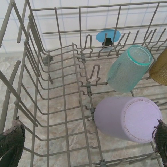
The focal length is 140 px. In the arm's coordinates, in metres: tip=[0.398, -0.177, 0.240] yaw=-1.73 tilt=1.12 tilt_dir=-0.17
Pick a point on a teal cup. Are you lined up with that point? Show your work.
Teal cup: pixel (128, 67)
Going straight down, the gripper lands at: (85, 166)
Error right in the picture ≈ 0.083 m
Error up in the picture ≈ 0.159 m
Picture right, in the arm's axes = (cos(yaw), sin(yaw)) = (cos(-1.73), sin(-1.73)) = (-0.159, -0.987)
Picture up, in the arm's axes = (-sin(yaw), cos(yaw)) = (0.987, -0.159)
Move = error right × picture right + error up × picture up = 0.083 × (-0.159, -0.987) + 0.159 × (0.987, -0.159) = (0.144, -0.107) m
Target = tip + move = (0.398, -0.177) + (0.144, -0.107) = (0.542, -0.284) m
Length of the move = √(0.144² + (-0.107)²) = 0.179 m
Lined up (within 0.02 m)? 0.179 ≥ 0.02, so no
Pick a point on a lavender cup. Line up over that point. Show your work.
Lavender cup: pixel (128, 118)
Going straight down, the gripper lands at: (85, 166)
Error right in the picture ≈ 0.053 m
Error up in the picture ≈ 0.040 m
Picture right, in the arm's axes = (cos(yaw), sin(yaw)) = (cos(-1.73), sin(-1.73)) = (-0.159, -0.987)
Picture up, in the arm's axes = (-sin(yaw), cos(yaw)) = (0.987, -0.159)
Move = error right × picture right + error up × picture up = 0.053 × (-0.159, -0.987) + 0.040 × (0.987, -0.159) = (0.031, -0.059) m
Target = tip + move = (0.398, -0.177) + (0.031, -0.059) = (0.429, -0.236) m
Length of the move = √(0.031² + (-0.059)²) = 0.067 m
Lined up before moving (within 0.02 m)? 0.067 ≥ 0.02, so no
